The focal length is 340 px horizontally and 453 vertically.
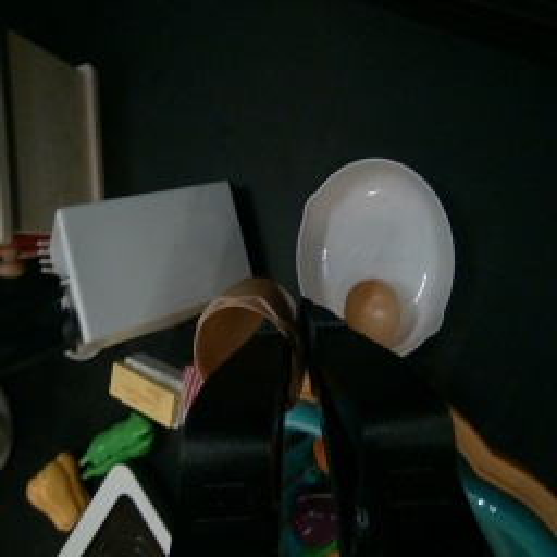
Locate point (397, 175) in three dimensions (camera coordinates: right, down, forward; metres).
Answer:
(0.083, -0.054, 0.242)

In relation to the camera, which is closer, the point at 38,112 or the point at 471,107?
the point at 471,107

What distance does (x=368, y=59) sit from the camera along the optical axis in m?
0.257

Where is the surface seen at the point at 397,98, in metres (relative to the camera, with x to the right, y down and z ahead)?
(0.086, -0.098, 0.250)

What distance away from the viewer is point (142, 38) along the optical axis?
0.326 metres

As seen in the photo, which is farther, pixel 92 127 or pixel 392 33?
pixel 92 127

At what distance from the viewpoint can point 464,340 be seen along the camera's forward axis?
0.788 feet

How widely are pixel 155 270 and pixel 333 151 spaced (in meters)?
0.149

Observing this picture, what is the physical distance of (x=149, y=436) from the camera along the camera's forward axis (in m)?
0.334

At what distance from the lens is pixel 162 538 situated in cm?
31.9

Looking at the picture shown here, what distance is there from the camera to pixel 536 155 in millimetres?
223

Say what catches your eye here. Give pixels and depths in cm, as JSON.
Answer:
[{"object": "eggshell", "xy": [373, 310], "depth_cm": 23.8}]

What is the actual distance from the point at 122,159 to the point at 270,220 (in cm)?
16.6

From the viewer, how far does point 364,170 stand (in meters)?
0.249

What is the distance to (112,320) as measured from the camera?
0.683ft

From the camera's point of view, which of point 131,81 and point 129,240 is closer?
point 129,240

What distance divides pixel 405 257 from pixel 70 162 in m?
0.310

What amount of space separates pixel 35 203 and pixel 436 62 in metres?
0.335
